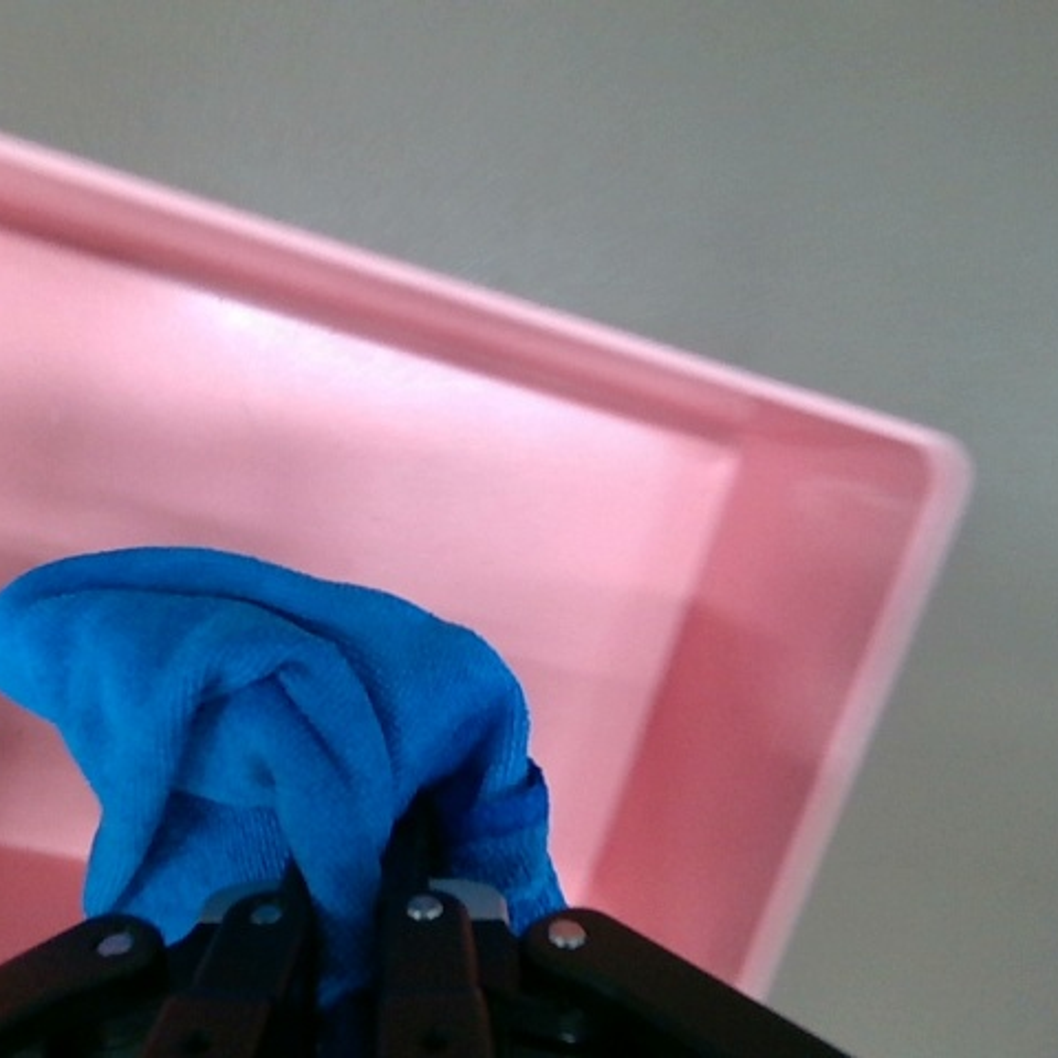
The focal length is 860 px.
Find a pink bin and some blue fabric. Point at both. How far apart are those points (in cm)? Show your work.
Pink bin: at (3, 353), depth ~ 27.7 cm
Blue fabric: at (252, 710), depth ~ 13.6 cm
Difference across the image ~ 14.0 cm
Depth difference = 27.7 - 13.6 = 14.1 cm
Distance = sqrt(difference across the image**2 + depth difference**2) = sqrt(14.0**2 + 14.1**2) = 19.9 cm
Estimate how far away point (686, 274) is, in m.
0.297
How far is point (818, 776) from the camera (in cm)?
23.9
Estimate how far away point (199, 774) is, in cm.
14.4
